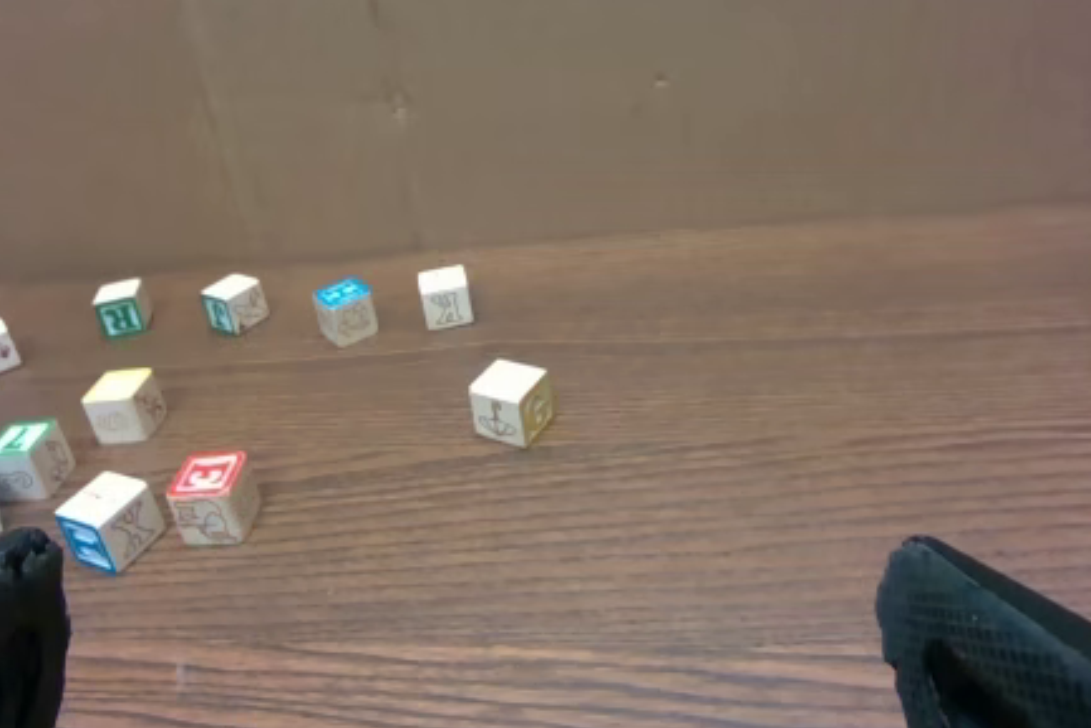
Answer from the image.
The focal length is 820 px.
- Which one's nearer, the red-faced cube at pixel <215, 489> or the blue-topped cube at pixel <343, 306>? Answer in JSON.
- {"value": "red-faced cube"}
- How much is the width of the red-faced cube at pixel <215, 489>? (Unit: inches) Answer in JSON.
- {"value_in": 1.5}
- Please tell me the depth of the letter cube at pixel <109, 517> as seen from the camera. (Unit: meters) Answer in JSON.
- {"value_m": 0.360}
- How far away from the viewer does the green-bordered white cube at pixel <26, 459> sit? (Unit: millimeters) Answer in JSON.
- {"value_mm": 416}
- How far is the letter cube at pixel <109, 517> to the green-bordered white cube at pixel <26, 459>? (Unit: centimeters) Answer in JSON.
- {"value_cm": 9.0}
